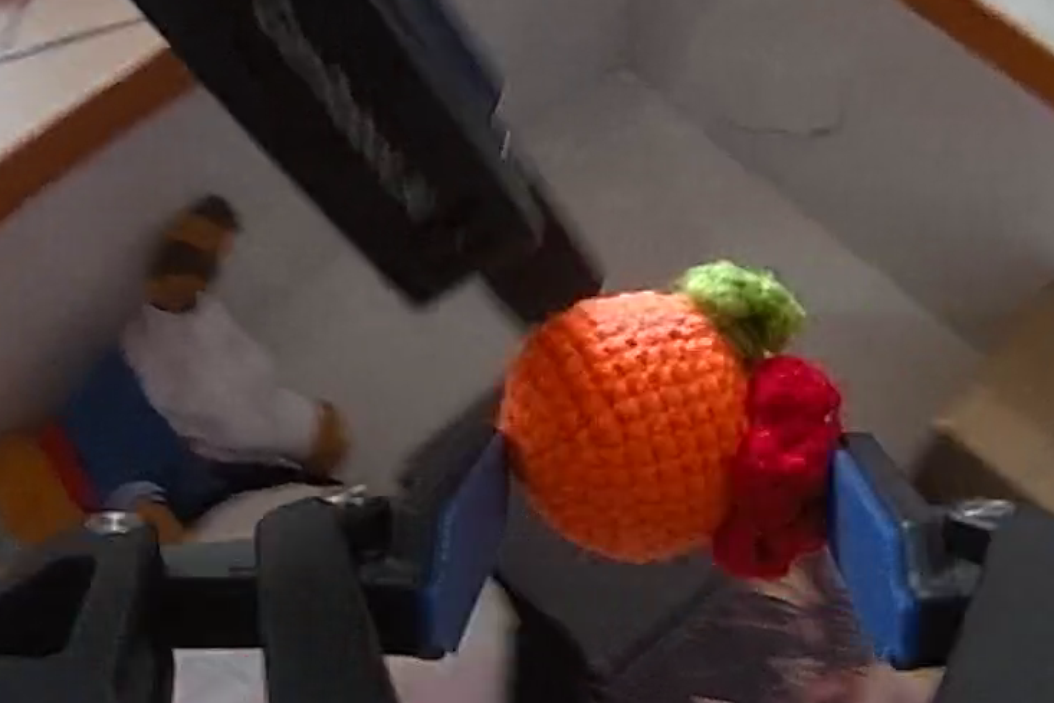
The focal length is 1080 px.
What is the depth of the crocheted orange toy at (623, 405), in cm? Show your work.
Physical span ≈ 4.1 cm
Edge pixels: (504, 391), (840, 431)
Span in pixels = sqrt((840 - 504)^2 + (431 - 391)^2) = 338 px
Distance = focal length * physical span / span in pixels = 1080 * 4.1 / 338 = 13.1 cm
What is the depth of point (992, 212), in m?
0.289
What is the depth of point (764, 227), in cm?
34.5
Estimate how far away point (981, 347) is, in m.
0.322
